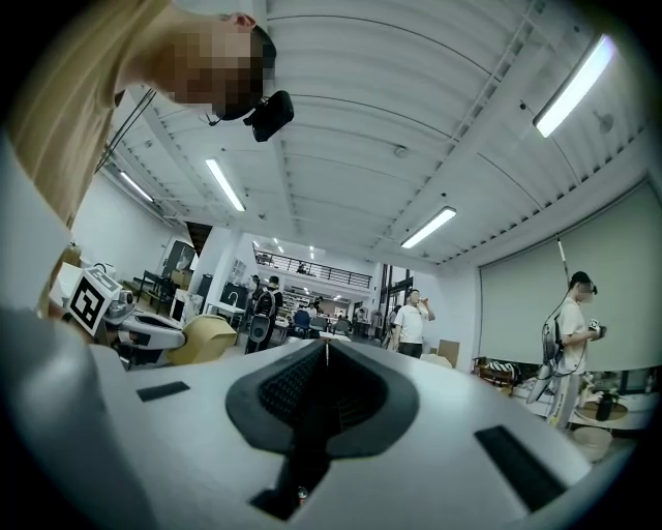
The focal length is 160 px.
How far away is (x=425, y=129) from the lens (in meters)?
1.063

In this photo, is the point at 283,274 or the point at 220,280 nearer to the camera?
the point at 220,280

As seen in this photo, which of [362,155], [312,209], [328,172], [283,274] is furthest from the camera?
[283,274]

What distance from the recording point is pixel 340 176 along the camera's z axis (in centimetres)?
190.8

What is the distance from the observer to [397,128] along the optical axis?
1.145m

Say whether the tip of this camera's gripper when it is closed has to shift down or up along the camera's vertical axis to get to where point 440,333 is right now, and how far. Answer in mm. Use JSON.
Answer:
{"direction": "down", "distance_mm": 1655}

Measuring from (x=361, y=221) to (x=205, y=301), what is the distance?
3936 millimetres

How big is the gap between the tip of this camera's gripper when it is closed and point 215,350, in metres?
0.270

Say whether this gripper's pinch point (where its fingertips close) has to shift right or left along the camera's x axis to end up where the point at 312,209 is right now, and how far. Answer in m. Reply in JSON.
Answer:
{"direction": "left", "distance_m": 0.311}

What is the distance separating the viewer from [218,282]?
10.215 ft

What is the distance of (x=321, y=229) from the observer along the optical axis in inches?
133.94

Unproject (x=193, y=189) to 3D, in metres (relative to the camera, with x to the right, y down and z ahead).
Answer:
(-2.966, -1.596, 2.573)

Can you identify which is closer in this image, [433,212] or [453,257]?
[433,212]

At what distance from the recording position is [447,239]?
8.538ft

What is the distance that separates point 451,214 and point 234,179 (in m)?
3.279

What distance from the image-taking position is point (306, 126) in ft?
4.306

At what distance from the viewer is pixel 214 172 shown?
1695 millimetres

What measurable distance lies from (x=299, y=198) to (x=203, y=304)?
323.2cm

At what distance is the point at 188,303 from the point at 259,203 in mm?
2559

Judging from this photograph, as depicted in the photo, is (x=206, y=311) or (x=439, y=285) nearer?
(x=206, y=311)

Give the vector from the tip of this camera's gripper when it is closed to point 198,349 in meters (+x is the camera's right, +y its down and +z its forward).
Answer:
(-0.197, 0.080, 0.073)

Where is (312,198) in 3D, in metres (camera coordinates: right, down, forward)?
(-0.286, -1.071, 2.453)

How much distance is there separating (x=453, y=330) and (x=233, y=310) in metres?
4.759

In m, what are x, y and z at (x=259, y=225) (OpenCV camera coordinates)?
(-1.752, -0.939, 3.600)

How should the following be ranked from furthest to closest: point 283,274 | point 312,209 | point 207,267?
point 283,274
point 207,267
point 312,209

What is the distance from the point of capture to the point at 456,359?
2.394 meters

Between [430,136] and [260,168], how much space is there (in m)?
2.175
